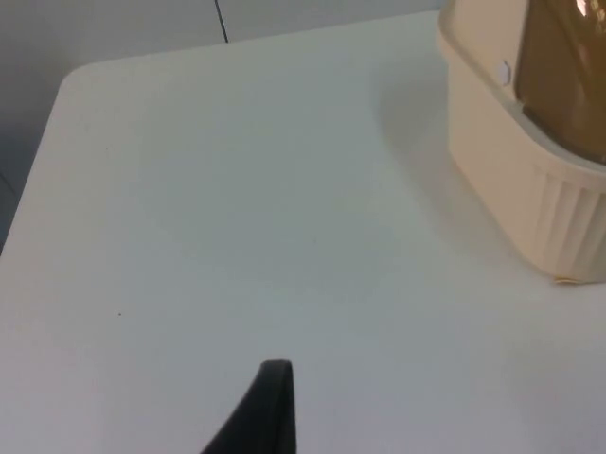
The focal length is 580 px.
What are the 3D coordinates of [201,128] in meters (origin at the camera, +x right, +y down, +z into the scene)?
(-0.116, -0.120, 0.640)

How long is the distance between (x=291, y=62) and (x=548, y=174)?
0.406 metres

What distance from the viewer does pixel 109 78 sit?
735 mm

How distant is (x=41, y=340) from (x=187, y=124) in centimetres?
28.4

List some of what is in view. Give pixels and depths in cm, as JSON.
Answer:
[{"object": "box", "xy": [511, 181], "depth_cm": 43.5}]

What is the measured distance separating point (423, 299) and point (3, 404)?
1.080ft

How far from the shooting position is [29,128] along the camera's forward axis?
2.769 feet

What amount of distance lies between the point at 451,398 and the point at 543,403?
6.0 cm

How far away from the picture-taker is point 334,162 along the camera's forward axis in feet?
1.884

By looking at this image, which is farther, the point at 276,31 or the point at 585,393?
the point at 276,31

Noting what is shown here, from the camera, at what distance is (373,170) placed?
0.559 m

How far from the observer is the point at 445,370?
0.414 meters

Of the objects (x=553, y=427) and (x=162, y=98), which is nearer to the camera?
(x=553, y=427)

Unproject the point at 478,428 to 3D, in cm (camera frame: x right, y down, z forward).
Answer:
(11.3, 12.6, 38.4)

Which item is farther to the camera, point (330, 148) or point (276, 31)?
point (276, 31)

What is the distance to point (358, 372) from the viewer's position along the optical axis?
42.1 centimetres

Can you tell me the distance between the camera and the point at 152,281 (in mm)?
502

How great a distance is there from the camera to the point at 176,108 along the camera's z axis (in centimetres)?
67.1
